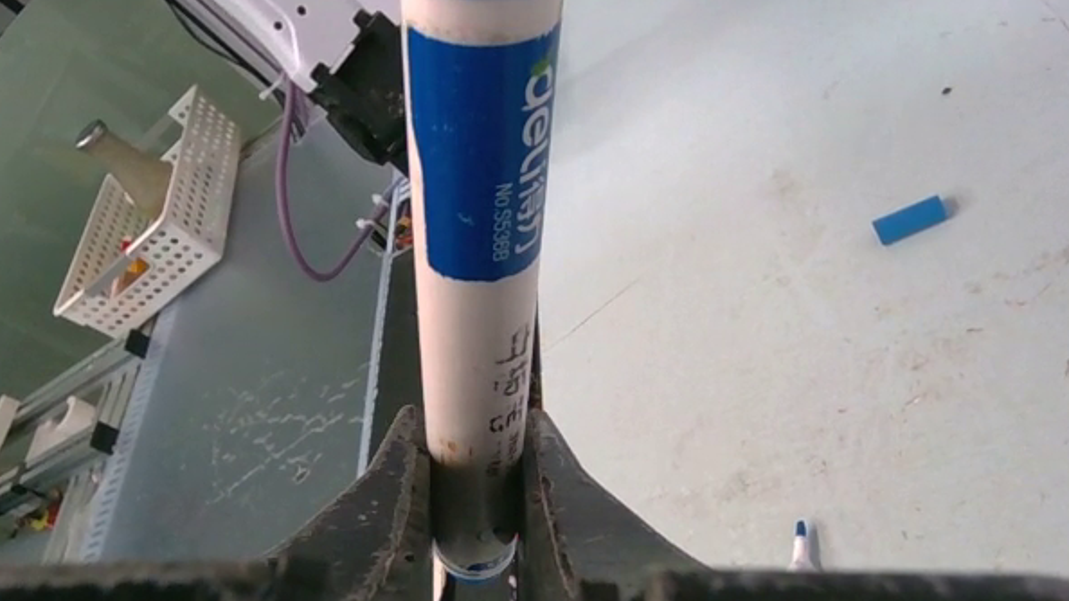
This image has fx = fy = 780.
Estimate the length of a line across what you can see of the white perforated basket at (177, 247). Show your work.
Physical span ≈ 31.1 cm
Edge pixels: (67, 319), (238, 139)
Span in the image = √((238 − 67)² + (319 − 139)²) = 248 px
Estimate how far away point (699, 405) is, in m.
0.393
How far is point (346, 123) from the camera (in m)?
0.535
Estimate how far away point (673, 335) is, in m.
0.426
